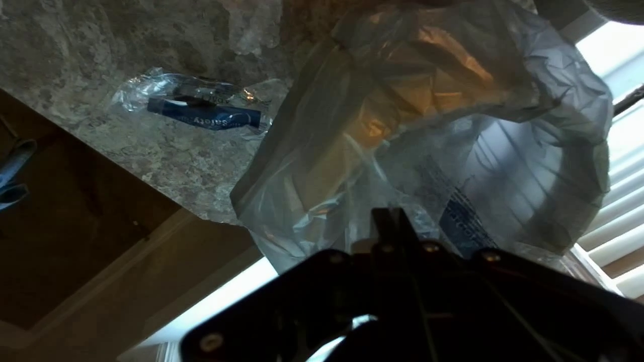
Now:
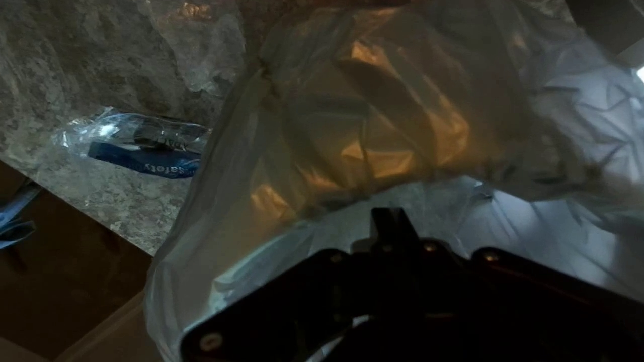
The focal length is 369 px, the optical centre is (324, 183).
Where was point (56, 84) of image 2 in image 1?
[105, 47]
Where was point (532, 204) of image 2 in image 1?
[507, 135]
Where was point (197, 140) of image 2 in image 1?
[233, 97]
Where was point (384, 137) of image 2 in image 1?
[445, 84]
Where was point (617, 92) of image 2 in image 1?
[567, 59]
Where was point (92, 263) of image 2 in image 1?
[74, 227]
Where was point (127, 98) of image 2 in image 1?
[169, 60]
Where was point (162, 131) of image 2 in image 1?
[198, 90]
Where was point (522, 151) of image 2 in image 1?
[519, 92]
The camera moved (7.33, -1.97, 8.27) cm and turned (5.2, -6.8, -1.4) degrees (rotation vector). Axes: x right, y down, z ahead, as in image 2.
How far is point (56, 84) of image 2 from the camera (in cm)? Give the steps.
Same point in image 1: (105, 47)
Lens distortion: small
With the camera's turn undone = (105, 47) rotated by (-5.2, 6.8, 1.4) degrees = (168, 86)
Parallax in x = 168 - 56 = 112 px
Pixels from centre = 168 - 324 = -156 px
Depth = (focal length * move right - pixels from centre * move ahead) / parallax = (369 * 7.33 - (-156) * 8.27) / 112 = (2704.77 - (-1290.12)) / 112 = 3994.89 / 112 = 35.7 cm
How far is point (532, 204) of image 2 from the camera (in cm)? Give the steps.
Same point in image 1: (507, 135)
Lens distortion: small
With the camera's turn undone = (507, 135) rotated by (-5.2, 6.8, 1.4) degrees = (564, 172)
Parallax in x = 564 - 532 = 32 px
Pixels from centre = 564 - 324 = 240 px
Depth = (focal length * move right - pixels from centre * move ahead) / parallax = (369 * 7.33 - 240 * 8.27) / 32 = (2704.77 - 1984.8) / 32 = 719.97 / 32 = 22.5 cm
